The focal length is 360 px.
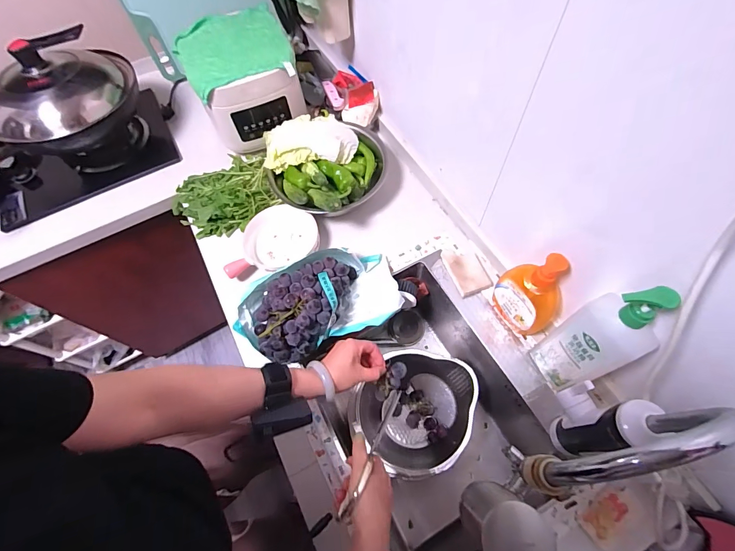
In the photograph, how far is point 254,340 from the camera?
0.646 meters

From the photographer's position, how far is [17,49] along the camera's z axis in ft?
2.298

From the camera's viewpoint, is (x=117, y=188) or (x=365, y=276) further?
(x=117, y=188)

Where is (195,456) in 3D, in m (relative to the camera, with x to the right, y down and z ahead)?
(-0.250, 0.263, 0.523)

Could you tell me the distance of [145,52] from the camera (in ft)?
3.302

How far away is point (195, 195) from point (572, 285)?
80.7 cm

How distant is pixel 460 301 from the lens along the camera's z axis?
2.302ft

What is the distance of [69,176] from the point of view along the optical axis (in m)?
0.982

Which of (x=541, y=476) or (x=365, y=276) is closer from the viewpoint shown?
(x=541, y=476)

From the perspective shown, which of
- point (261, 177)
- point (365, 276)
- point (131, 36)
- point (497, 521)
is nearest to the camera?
point (497, 521)

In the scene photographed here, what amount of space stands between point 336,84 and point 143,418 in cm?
83.1

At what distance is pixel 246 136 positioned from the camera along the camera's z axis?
32.68 inches

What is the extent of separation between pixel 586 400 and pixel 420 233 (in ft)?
1.399

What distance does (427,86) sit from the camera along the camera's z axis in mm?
749

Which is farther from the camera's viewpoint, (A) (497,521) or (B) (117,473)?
(B) (117,473)

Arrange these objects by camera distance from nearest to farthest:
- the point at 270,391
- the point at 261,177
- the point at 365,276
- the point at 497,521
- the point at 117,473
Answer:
the point at 497,521 < the point at 117,473 < the point at 270,391 < the point at 365,276 < the point at 261,177

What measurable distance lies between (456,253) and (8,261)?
0.985 metres

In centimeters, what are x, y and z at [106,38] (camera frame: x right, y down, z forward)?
(-71.2, -64.8, 98.4)

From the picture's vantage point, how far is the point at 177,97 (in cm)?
99.5

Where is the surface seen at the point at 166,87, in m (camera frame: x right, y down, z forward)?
(-0.593, -0.556, 1.062)

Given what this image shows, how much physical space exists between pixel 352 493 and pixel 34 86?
0.943 metres

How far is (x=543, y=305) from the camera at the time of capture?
0.600m

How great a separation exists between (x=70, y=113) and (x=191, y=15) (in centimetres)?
41.9
